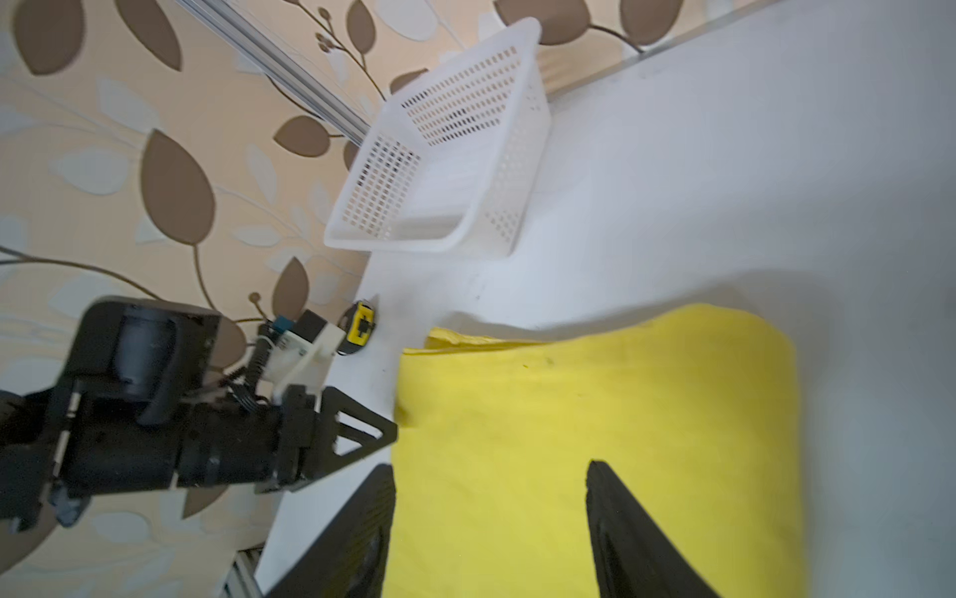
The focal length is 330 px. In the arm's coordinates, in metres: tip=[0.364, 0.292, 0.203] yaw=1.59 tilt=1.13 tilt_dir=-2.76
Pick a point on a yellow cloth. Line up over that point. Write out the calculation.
Yellow cloth: at (672, 397)
Spot straight below the gripper: (655, 494)
Offset right in the picture ≈ 0.028 m
Offset up in the picture ≈ 0.049 m
Picture right, in the arm's axes = (cos(yaw), sin(yaw)) = (cos(1.59), sin(1.59)) = (-0.019, 1.000)
Picture up, in the arm's axes = (-sin(yaw), cos(yaw)) = (-1.000, -0.019)
Move = offset right × picture right + offset up × picture up = 0.028 × (-0.019, 1.000) + 0.049 × (-1.000, -0.019) = (-0.050, 0.027) m
New position = tip + move = (0.364, 0.292) + (-0.050, 0.027) = (0.314, 0.319) m
Distance to move = √((-0.050)² + 0.027²) = 0.057 m
Lined up before moving (within 0.02 m)? 0.057 ≥ 0.02, so no
